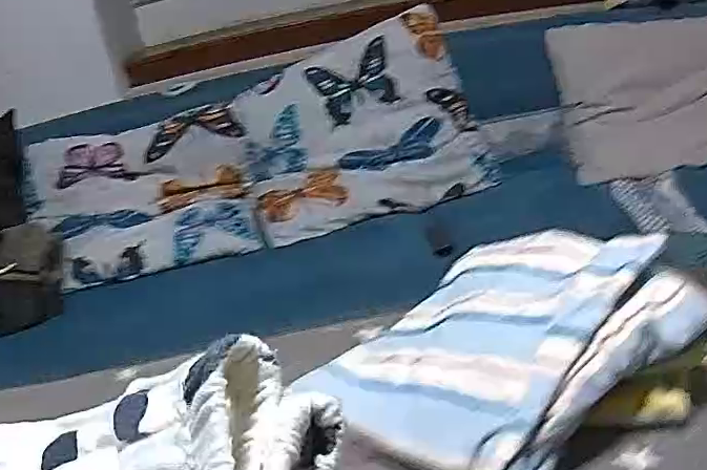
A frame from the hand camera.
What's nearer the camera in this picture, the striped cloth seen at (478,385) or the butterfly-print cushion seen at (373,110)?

the striped cloth

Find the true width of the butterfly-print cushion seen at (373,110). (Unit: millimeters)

around 558 mm

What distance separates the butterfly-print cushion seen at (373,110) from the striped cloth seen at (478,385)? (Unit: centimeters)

around 150.6 cm

